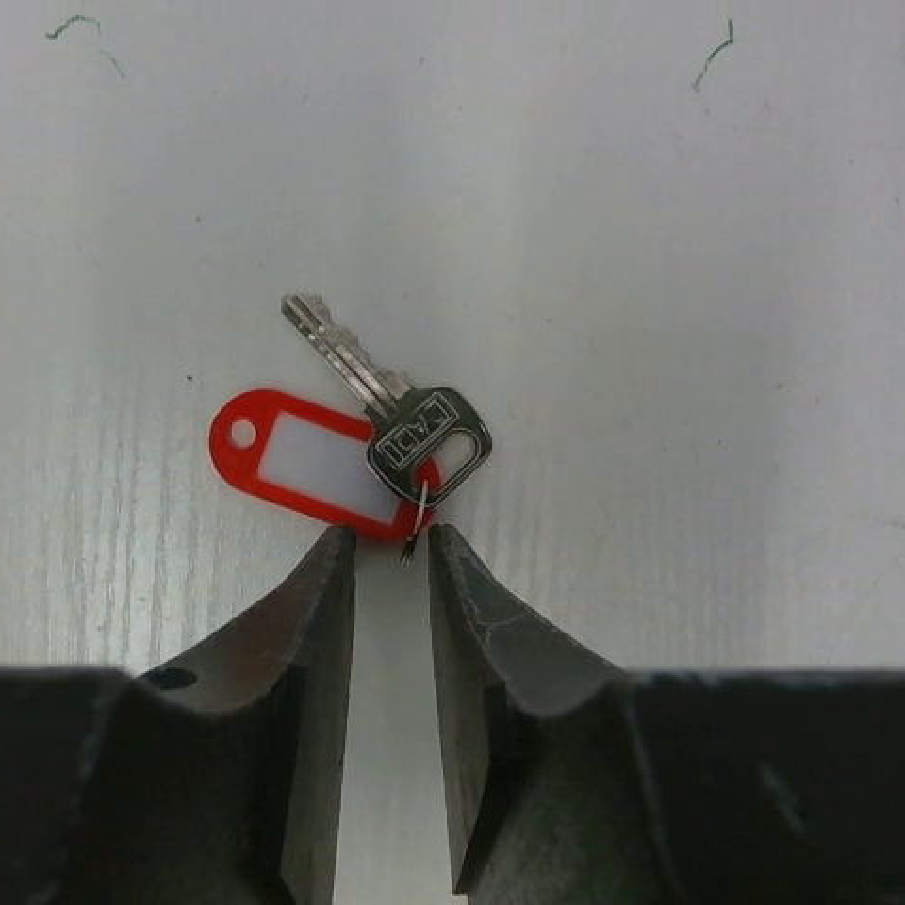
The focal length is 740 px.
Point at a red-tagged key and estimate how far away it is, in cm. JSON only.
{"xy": [291, 451], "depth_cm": 15.2}
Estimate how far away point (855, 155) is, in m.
0.157
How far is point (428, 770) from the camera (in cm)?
15.3
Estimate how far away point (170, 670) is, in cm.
7.6
